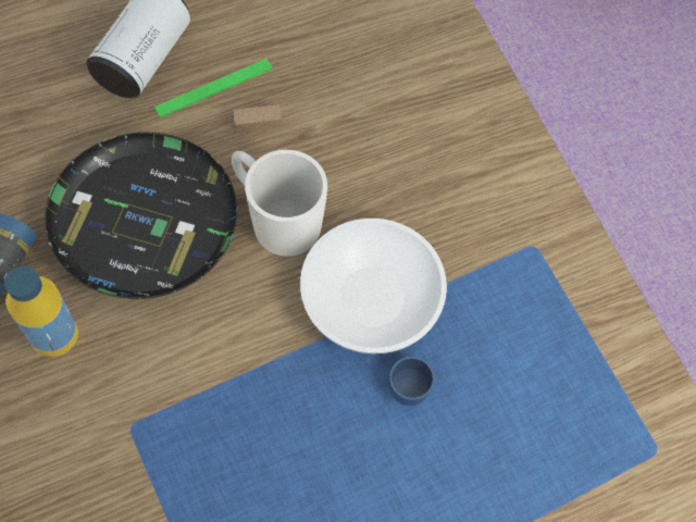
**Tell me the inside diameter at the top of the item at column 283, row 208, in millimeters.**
74

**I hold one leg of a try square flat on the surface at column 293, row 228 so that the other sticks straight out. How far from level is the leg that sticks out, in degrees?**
3

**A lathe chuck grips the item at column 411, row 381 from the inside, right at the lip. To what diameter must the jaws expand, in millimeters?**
42

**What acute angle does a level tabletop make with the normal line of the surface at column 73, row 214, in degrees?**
90

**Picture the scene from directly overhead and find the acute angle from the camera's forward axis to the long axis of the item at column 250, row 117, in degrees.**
75

